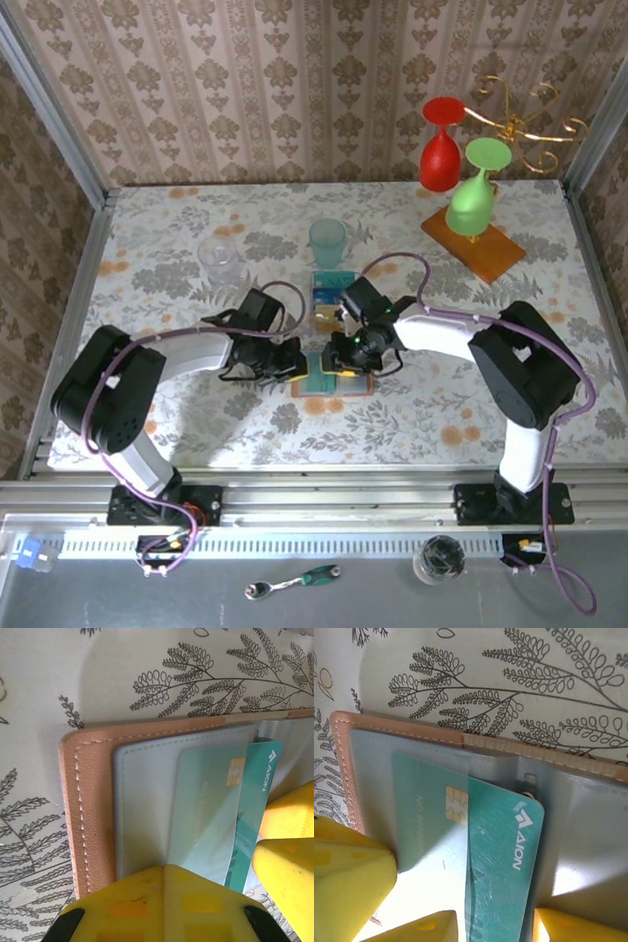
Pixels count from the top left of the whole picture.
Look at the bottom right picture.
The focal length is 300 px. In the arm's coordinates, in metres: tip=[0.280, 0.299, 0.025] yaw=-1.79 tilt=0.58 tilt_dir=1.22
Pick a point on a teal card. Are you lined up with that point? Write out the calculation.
Teal card: pixel (501, 862)
Spot straight below the gripper: (505, 912)
Offset right in the image ~ -0.001 m
Offset up in the image ~ 0.019 m
Image right, in the arm's axes = (cos(yaw), sin(yaw)) = (cos(-1.79), sin(-1.79)) = (-0.217, -0.976)
Image up, in the arm's axes = (-sin(yaw), cos(yaw)) = (0.976, -0.217)
Move = offset right * image right + offset up * image up = -0.001 * (-0.217, -0.976) + 0.019 * (0.976, -0.217) = (0.019, -0.003) m
Target = tip + move = (0.280, 0.299) + (0.019, -0.003) = (0.299, 0.296) m
Length of the move = sqrt(0.019**2 + (-0.003)**2) = 0.019 m
Lined up (within 0.02 m)? 0.019 < 0.02, so yes
